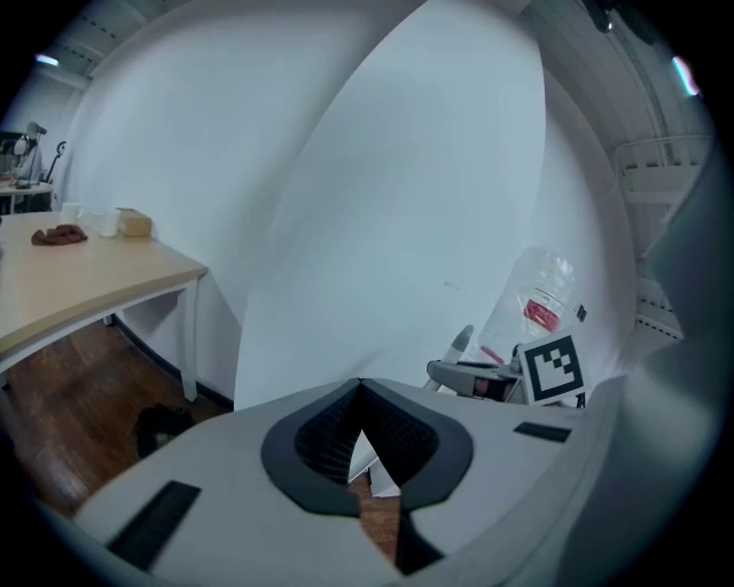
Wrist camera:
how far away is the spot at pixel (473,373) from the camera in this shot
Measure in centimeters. 17.7 centimeters
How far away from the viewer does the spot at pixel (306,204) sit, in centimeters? 28.1 centimeters
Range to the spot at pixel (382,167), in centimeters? 27.4 centimeters
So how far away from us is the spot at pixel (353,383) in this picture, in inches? 4.0 inches
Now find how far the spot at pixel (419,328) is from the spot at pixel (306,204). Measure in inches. 13.2 inches
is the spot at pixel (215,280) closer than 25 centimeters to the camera no
